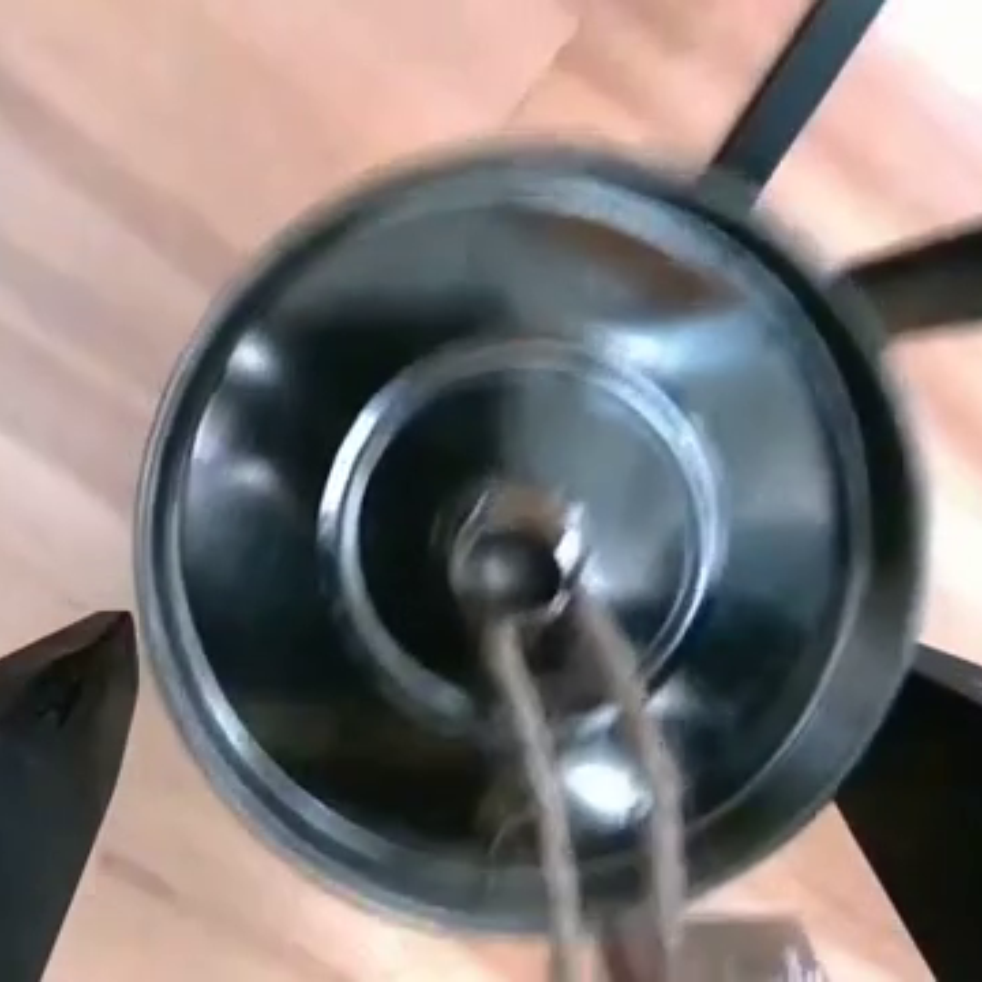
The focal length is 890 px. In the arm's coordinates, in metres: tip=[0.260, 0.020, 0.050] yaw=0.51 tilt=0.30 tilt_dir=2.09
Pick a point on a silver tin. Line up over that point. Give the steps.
Silver tin: at (519, 519)
Going straight down, the gripper lands at: (481, 642)
Gap right in the image ≈ 0.003 m
Gap up in the image ≈ 0.017 m
Image right, in the arm's axes = (cos(yaw), sin(yaw)) = (cos(0.51), sin(0.51)) = (0.873, 0.488)
Image up, in the arm's axes = (-sin(yaw), cos(yaw)) = (-0.488, 0.873)
Move = gap right × image right + gap up × image up = 0.003 × (0.873, 0.488) + 0.017 × (-0.488, 0.873) = (-0.006, 0.016) m
Goal = tip + move = (0.260, 0.020) + (-0.006, 0.016) = (0.254, 0.036) m
Length of the move = √((-0.006)² + 0.016²) = 0.017 m
Lined up before moving (within 0.02 m)? 0.017 < 0.02, so yes
